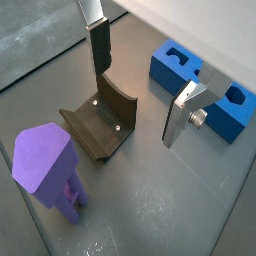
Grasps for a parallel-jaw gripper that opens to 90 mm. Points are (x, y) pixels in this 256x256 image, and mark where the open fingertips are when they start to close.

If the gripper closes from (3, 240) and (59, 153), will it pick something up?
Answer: No

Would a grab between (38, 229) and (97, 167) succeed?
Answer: No

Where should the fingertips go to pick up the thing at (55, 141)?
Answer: [[17, 198], [74, 135]]

